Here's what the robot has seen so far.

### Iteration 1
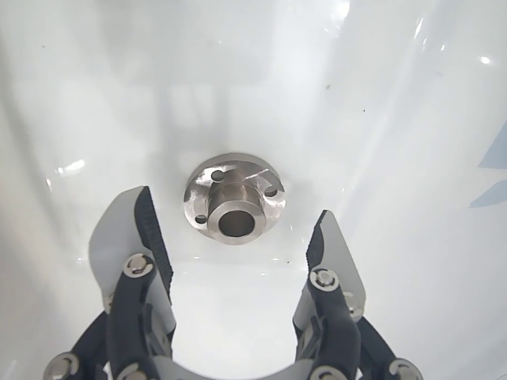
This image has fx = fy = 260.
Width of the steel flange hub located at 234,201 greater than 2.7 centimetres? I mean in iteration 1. yep

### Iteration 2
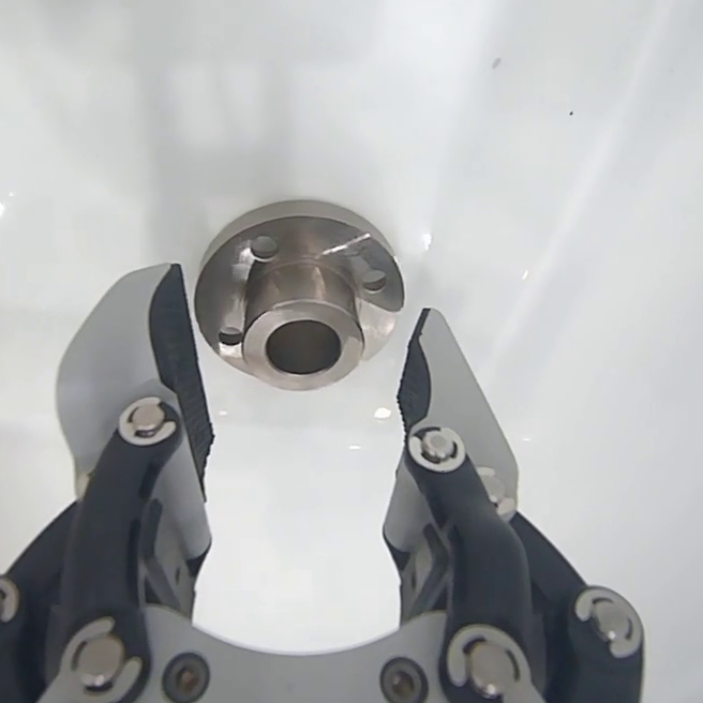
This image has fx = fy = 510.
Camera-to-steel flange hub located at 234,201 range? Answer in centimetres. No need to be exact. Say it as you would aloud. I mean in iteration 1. twelve centimetres
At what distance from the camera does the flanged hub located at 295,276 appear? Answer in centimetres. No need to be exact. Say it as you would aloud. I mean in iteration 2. thirteen centimetres
